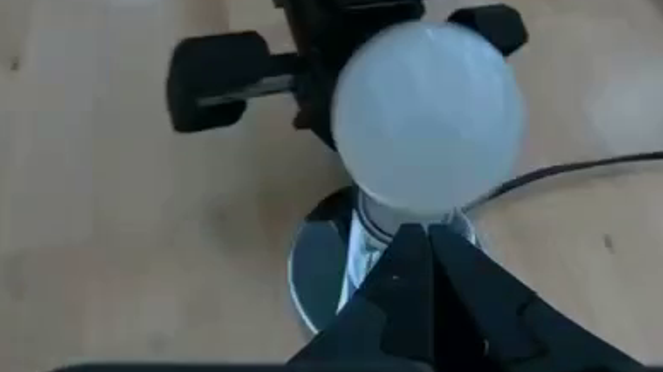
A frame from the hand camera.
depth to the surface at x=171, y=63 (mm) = 237
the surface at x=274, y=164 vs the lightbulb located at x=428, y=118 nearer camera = lightbulb located at x=428, y=118
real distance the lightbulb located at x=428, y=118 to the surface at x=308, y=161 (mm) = 172
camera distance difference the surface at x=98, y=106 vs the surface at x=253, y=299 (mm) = 64
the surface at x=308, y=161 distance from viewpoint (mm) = 322
